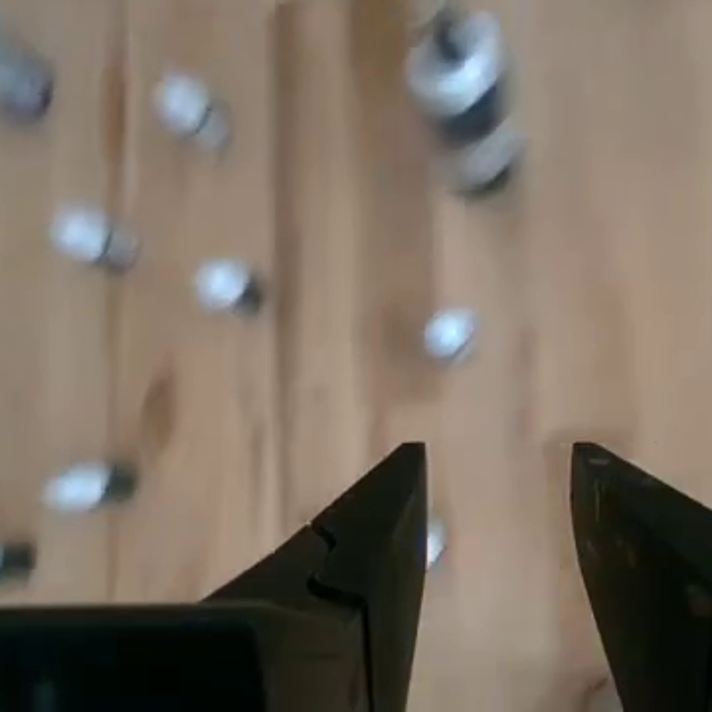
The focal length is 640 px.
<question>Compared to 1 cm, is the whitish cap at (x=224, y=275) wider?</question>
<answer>yes</answer>
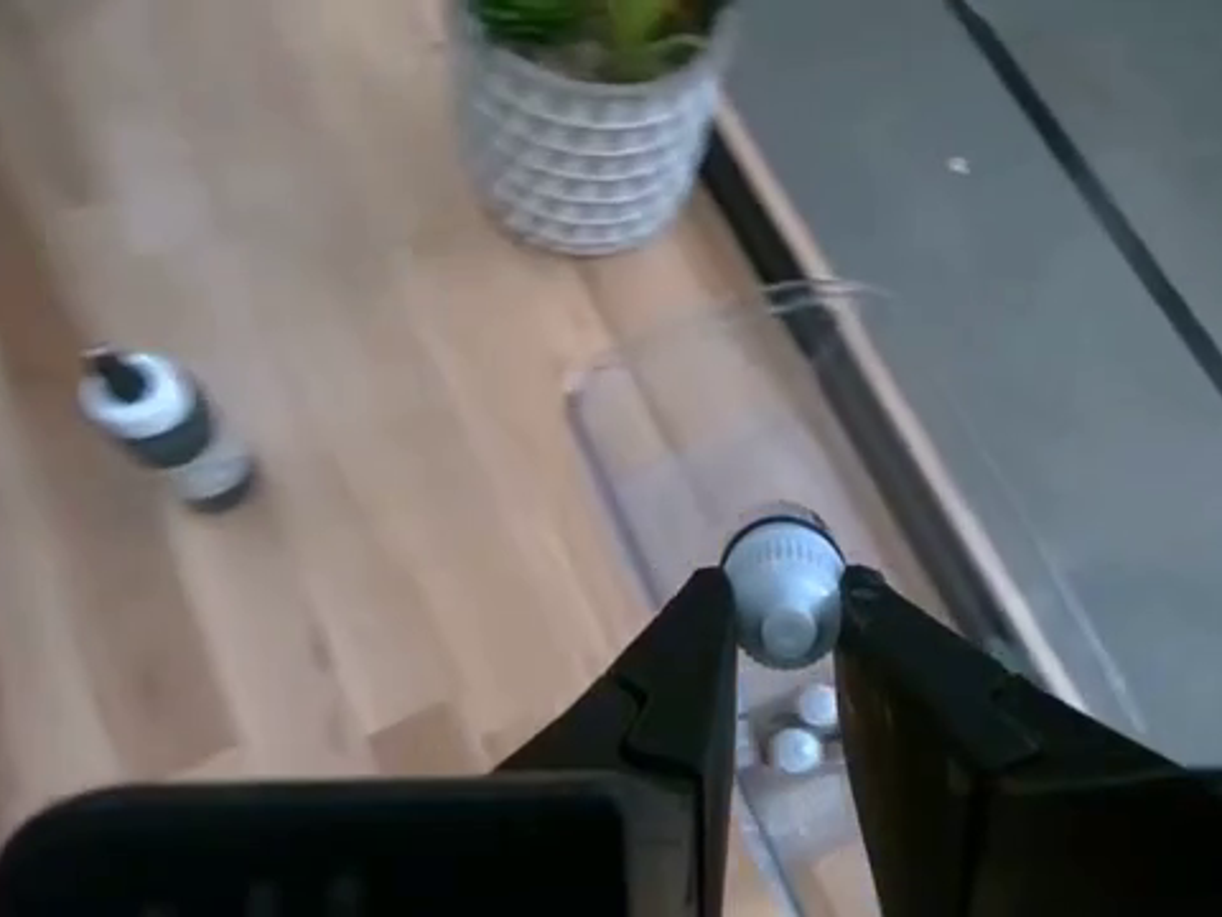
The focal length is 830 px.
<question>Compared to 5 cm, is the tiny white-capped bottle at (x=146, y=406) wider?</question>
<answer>no</answer>
